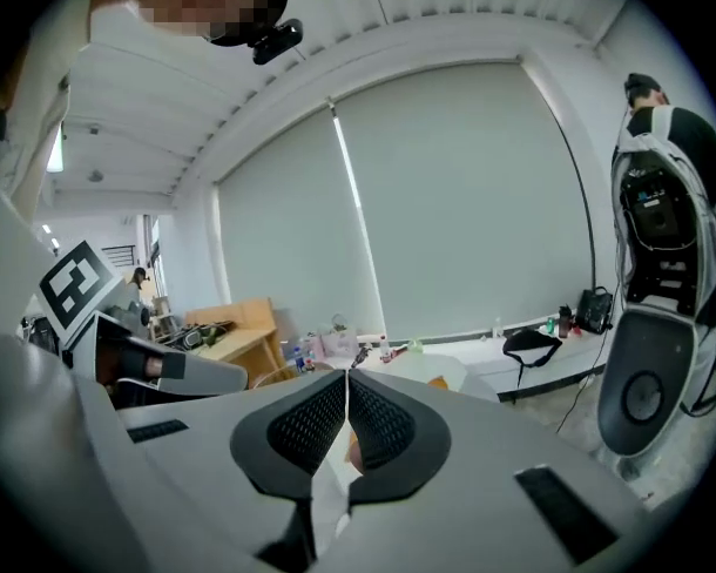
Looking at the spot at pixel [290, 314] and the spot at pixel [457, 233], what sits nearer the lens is the spot at pixel [457, 233].
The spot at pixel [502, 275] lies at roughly 1.0 meters from the camera.
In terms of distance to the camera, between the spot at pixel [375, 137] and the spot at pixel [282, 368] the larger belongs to the spot at pixel [282, 368].
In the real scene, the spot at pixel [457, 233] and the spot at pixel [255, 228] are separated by 1.8 meters, point to point.
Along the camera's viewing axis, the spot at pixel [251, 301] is 1.5 meters out.
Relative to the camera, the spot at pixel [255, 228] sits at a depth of 1.6 meters.
